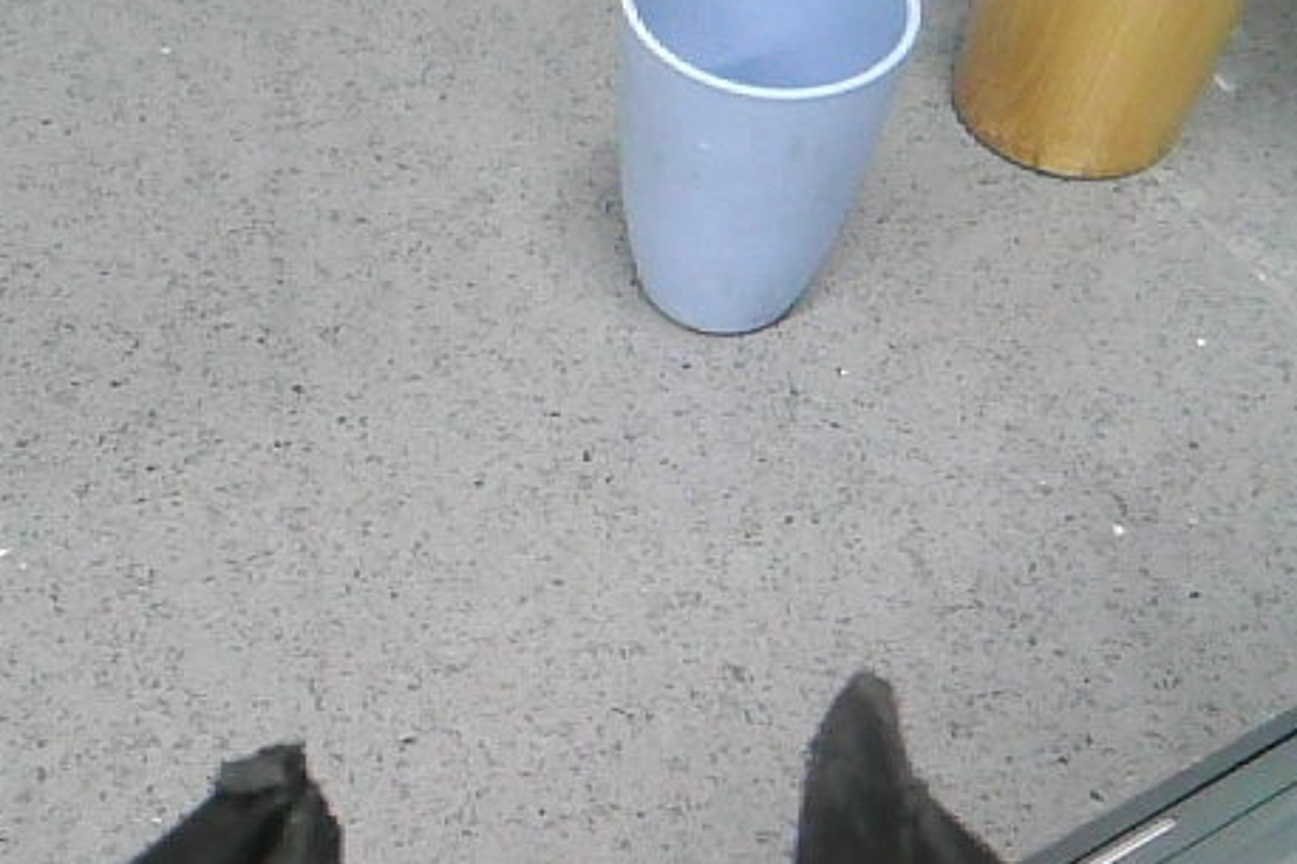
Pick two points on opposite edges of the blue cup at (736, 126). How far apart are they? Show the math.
True span ≈ 6.9 cm
Endpoints: (621, 126), (882, 126)
Span in the image = 882 - 621 = 261 px
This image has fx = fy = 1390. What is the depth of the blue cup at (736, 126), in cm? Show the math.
Depth = focal length * true span / span in the image = 1390 * 6.9 / 261 = 36.7 cm
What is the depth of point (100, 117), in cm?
48.0
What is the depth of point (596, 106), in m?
0.49
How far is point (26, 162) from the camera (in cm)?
46.6
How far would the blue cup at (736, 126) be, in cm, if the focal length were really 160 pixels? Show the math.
Depth = focal length * true span / span in the image = 160 * 6.9 / 261 = 4.2 cm
